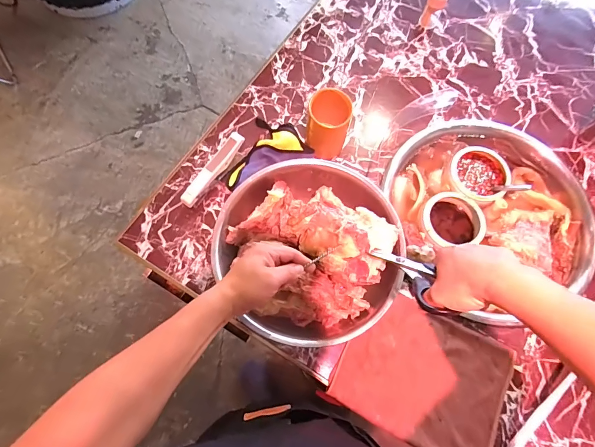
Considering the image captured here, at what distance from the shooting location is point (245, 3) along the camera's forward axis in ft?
6.497

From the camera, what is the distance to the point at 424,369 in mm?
608

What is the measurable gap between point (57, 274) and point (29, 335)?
0.822 feet

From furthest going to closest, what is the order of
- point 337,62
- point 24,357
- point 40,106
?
1. point 40,106
2. point 24,357
3. point 337,62

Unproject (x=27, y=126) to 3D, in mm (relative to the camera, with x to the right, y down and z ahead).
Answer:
(-1313, -471, 1672)

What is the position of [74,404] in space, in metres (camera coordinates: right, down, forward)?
(-0.216, 0.175, 0.333)

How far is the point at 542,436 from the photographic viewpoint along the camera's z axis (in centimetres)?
58.9

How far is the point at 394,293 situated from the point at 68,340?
1412 millimetres

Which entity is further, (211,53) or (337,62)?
(211,53)

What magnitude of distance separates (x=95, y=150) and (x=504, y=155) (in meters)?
1.712

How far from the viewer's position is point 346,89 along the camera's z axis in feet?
2.633

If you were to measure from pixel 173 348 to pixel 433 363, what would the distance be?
45.7cm

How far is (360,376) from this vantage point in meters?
0.599

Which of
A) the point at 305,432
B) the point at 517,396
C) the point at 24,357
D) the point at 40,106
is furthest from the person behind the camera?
the point at 40,106

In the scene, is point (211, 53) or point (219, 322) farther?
point (211, 53)

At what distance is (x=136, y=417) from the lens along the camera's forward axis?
348mm

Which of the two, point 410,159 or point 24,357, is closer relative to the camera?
point 410,159

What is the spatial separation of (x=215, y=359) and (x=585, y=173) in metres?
1.309

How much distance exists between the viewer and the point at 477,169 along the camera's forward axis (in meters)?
0.744

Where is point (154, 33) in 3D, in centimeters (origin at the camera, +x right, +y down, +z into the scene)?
(-79.5, -105.6, 190.5)

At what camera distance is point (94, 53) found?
183.5cm

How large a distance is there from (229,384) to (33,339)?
2.639 ft

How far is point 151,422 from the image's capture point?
36.3 cm
